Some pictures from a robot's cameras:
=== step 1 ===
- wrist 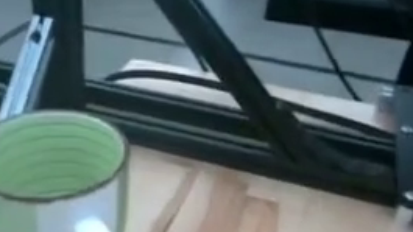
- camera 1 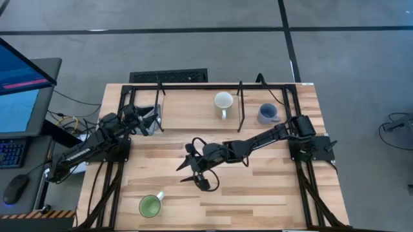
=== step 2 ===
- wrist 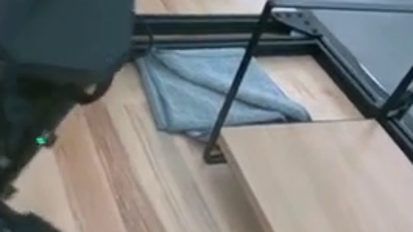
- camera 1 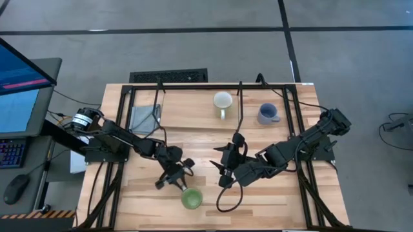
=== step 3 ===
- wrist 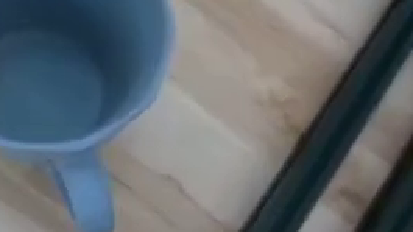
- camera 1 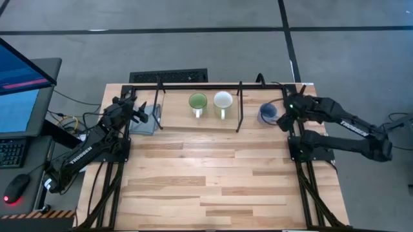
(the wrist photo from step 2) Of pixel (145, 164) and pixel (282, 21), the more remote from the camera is pixel (282, 21).
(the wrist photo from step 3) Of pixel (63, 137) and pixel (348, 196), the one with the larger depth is pixel (348, 196).
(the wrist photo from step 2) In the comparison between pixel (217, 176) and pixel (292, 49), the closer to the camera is pixel (217, 176).
